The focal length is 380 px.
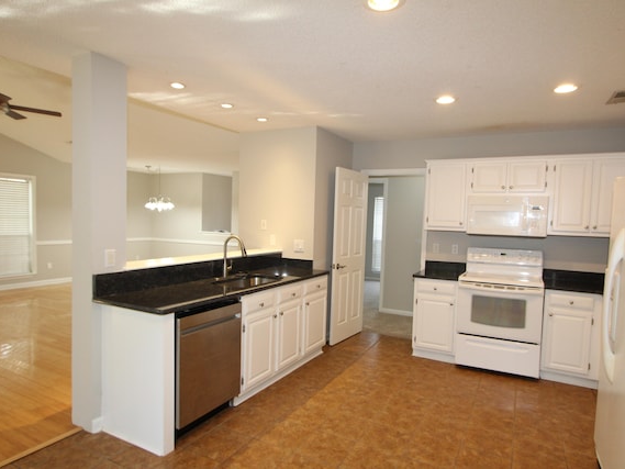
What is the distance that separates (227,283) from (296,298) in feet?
2.06

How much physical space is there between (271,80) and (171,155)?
16.3 ft

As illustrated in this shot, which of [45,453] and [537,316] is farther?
[537,316]

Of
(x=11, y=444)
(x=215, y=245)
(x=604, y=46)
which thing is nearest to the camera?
(x=604, y=46)

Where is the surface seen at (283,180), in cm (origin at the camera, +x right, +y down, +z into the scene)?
(-32, -61, 440)

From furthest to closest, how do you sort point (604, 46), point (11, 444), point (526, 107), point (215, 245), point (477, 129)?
point (215, 245) → point (477, 129) → point (526, 107) → point (11, 444) → point (604, 46)

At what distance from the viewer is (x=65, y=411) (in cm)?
288

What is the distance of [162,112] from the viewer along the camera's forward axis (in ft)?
14.4

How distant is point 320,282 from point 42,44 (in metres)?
2.83

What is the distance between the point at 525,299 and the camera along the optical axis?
354 centimetres

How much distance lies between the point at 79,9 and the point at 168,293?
1738 millimetres

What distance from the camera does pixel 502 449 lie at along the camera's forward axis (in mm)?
2476

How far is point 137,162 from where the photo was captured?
27.4 ft

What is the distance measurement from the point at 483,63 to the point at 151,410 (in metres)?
2.99

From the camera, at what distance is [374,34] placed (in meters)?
2.06

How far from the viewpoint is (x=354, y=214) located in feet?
15.4

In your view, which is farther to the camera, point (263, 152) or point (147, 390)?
point (263, 152)

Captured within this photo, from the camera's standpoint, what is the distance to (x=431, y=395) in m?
3.24

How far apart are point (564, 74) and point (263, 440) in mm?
3132

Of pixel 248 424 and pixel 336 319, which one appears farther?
pixel 336 319

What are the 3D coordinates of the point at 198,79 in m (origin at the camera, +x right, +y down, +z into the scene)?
(-0.84, -1.14, 2.87)

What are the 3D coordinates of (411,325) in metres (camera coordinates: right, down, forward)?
(1.37, 1.26, 5.29)

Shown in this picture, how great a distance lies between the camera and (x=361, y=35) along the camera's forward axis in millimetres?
2085
